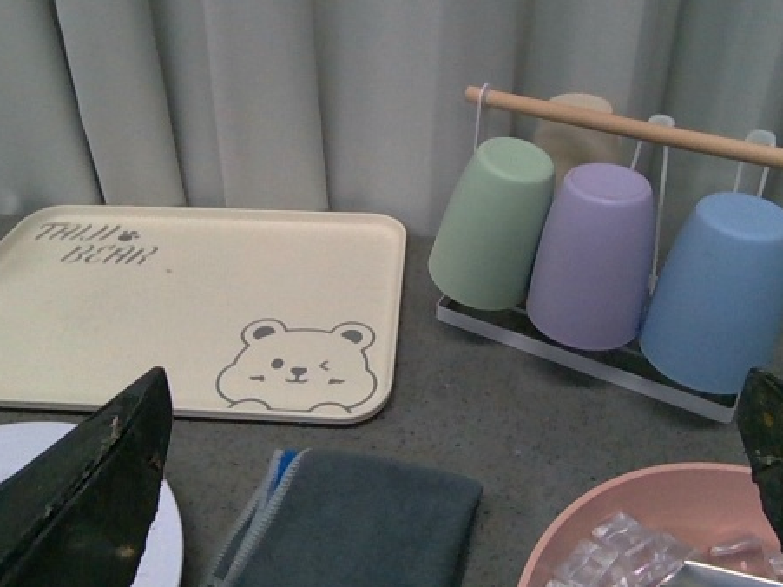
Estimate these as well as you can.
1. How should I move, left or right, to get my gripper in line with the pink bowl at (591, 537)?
right
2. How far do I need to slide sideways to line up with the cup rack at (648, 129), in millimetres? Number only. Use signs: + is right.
174
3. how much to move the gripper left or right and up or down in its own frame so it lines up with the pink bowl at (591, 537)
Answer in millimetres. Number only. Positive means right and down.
[83, 198]
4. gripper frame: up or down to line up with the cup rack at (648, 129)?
down
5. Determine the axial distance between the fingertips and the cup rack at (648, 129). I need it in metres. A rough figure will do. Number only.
0.37
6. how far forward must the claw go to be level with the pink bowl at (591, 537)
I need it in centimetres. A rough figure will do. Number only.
12
